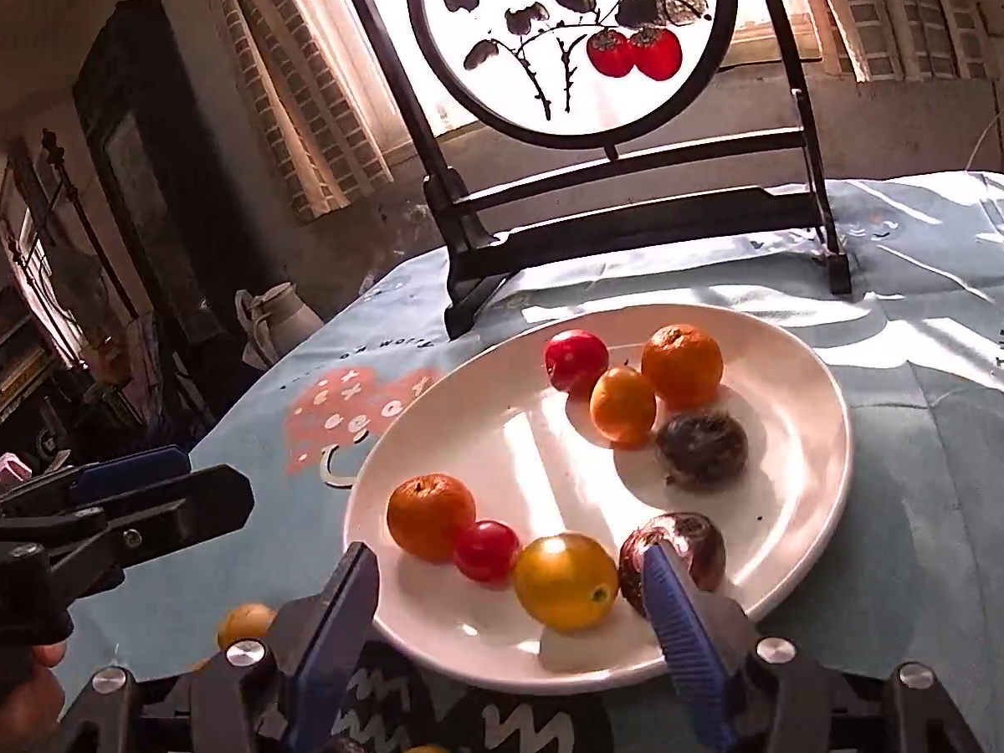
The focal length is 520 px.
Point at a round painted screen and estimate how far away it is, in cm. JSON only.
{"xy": [571, 8], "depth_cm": 31.4}
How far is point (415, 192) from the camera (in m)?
1.172
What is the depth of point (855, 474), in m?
0.196
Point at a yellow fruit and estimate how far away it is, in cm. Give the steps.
Location: (565, 581)
Edge pixels: (515, 594), (617, 572)
Apparent size = √((617 - 515)² + (594 - 572)²) = 104 px
Real size ≈ 3.8 cm
Distance from the camera = focal length × real size / apparent size = 520 × 3.8 / 104 = 19.0 cm
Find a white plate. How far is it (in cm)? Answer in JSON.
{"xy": [789, 510], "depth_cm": 19.2}
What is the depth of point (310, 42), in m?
0.885
